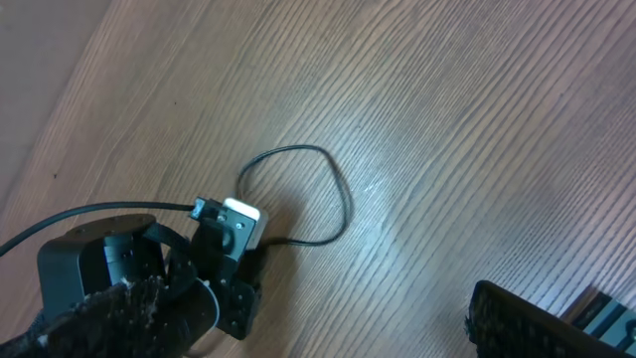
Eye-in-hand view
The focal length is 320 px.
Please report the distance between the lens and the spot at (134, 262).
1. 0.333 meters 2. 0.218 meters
2.

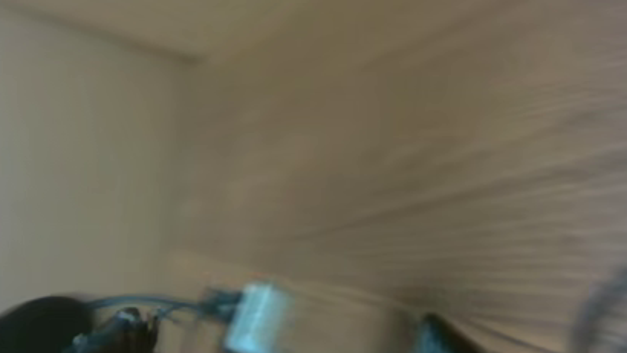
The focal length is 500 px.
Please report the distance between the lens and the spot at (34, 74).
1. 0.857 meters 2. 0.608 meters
1.

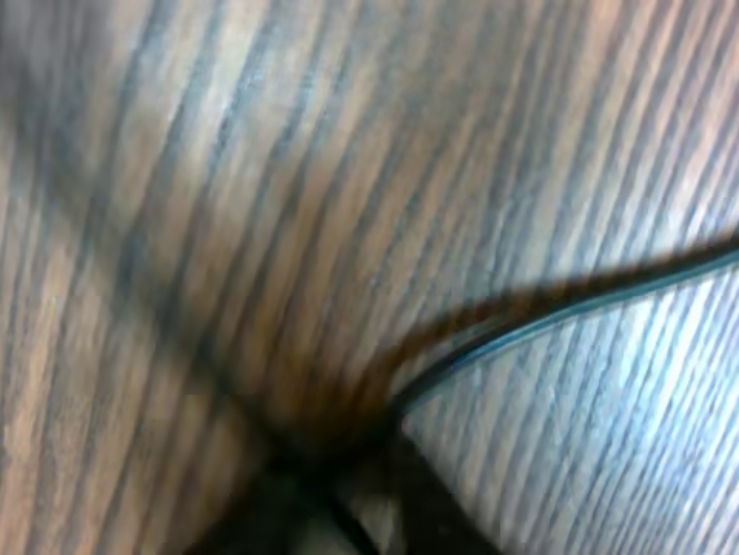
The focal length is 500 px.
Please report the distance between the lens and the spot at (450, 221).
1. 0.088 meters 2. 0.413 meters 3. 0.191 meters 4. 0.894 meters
1.

